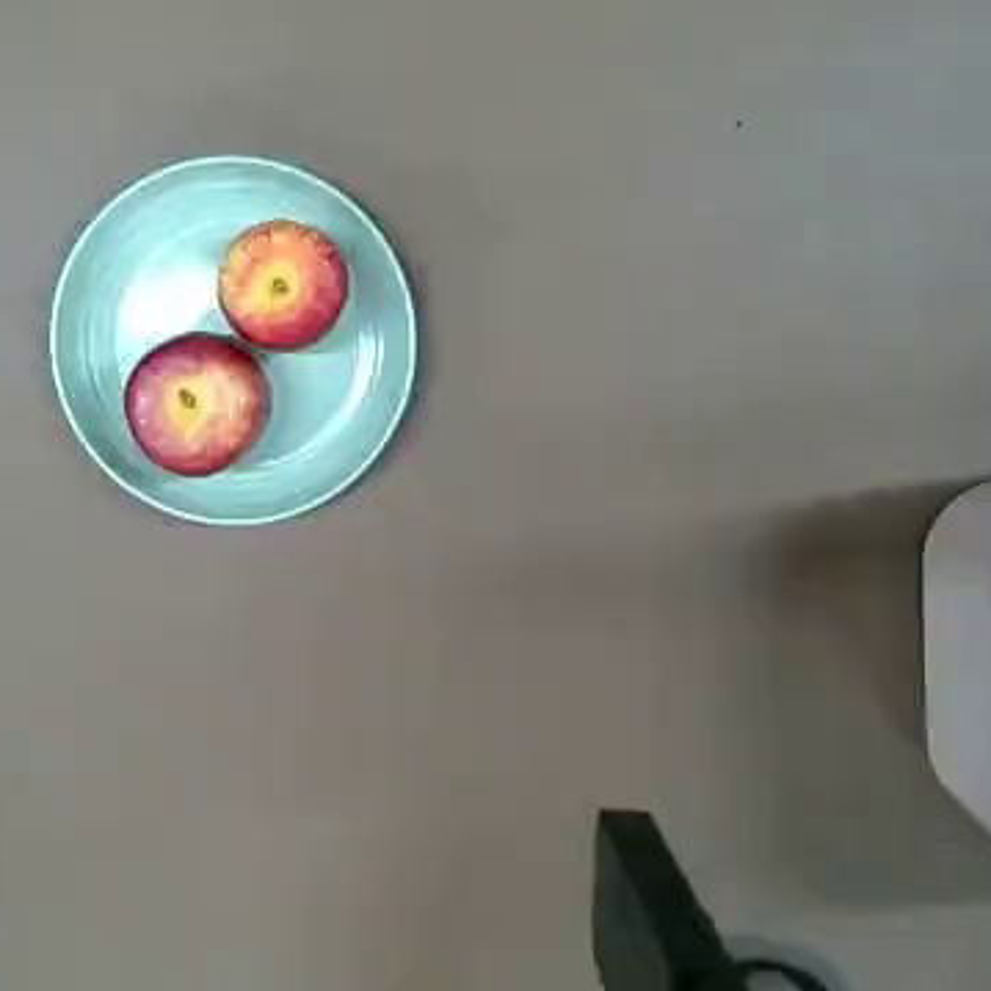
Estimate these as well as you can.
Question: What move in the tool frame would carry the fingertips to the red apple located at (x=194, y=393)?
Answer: 7.4 cm left, 4.4 cm up, 39.6 cm forward.

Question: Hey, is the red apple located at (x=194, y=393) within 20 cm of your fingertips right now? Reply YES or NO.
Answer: NO.

